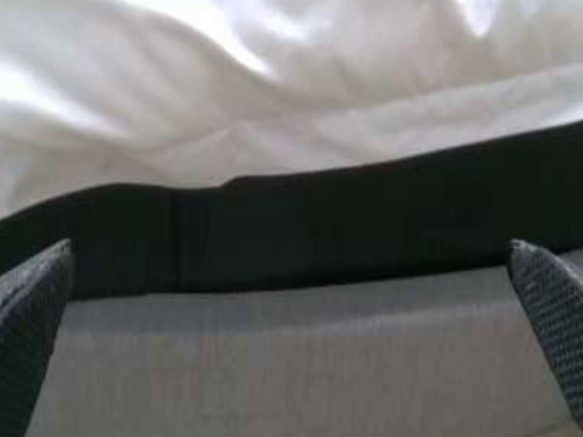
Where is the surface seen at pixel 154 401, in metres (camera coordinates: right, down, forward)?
(-0.137, 0.137, 0.475)

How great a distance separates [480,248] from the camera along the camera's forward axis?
0.547 m

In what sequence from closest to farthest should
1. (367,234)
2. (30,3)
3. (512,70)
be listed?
(30,3) < (512,70) < (367,234)

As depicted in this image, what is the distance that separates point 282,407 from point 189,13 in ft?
1.044

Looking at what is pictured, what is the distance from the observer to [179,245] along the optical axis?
45.6 cm

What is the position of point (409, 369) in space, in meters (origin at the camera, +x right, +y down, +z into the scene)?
(0.125, 0.122, 0.532)

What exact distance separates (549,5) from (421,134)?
0.379 ft

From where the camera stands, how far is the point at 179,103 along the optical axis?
1.083ft

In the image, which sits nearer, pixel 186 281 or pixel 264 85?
pixel 264 85

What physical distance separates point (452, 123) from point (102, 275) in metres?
0.325

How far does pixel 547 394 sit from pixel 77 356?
0.554m

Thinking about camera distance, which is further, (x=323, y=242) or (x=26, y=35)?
(x=323, y=242)

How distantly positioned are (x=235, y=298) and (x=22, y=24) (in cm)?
26.8

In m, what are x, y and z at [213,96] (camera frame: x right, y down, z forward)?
(-0.054, -0.063, 0.338)

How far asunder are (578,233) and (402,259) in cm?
22.6

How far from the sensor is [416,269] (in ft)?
1.744

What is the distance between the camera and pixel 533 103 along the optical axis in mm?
430

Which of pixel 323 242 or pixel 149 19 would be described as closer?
pixel 149 19

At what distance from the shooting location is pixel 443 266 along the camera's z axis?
1.780 feet

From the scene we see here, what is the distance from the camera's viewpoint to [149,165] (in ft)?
1.144

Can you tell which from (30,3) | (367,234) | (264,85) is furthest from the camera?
(367,234)

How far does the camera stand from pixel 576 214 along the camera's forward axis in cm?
57.5

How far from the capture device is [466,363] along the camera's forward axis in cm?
55.6
